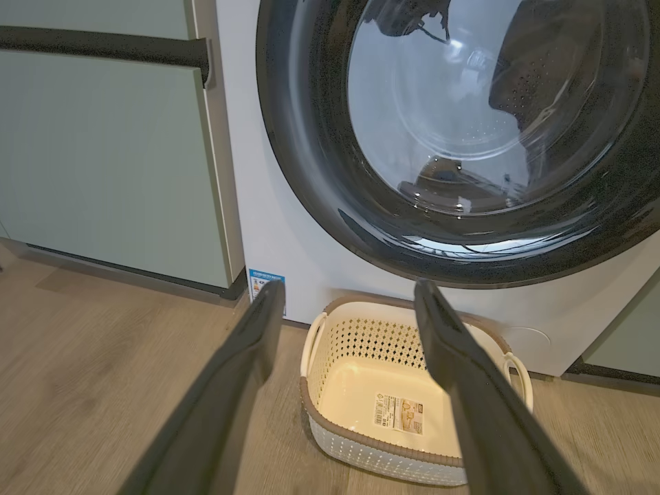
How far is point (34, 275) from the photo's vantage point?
827 millimetres

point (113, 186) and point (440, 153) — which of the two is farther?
point (113, 186)

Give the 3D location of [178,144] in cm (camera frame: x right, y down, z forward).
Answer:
(-21.1, -14.4, 47.7)

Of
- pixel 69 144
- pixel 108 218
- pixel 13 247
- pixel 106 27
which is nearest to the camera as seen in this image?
pixel 106 27

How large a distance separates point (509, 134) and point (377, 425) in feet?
1.545

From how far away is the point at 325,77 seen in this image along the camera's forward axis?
1.190 ft

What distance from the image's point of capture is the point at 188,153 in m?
0.483

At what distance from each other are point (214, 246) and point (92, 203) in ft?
0.745

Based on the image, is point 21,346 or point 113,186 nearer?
point 113,186

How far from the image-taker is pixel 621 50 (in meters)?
0.281

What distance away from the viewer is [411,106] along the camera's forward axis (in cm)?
37.7

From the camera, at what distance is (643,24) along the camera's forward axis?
0.264 m

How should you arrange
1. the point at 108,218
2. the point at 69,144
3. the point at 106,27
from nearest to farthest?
the point at 106,27, the point at 69,144, the point at 108,218

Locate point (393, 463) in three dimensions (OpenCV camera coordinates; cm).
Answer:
(7.9, 26.9, 41.7)

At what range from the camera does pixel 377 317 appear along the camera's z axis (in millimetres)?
581

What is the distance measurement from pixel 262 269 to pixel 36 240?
0.520m

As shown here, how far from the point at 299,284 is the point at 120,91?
0.385m

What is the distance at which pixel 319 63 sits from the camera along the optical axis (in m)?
0.353

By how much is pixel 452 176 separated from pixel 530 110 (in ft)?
0.357

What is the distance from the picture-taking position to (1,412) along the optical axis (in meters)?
0.573

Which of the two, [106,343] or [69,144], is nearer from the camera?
[69,144]

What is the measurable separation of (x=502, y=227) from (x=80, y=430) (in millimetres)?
710

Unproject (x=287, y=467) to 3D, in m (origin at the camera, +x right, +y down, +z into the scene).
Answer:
(-0.063, 0.326, 0.503)
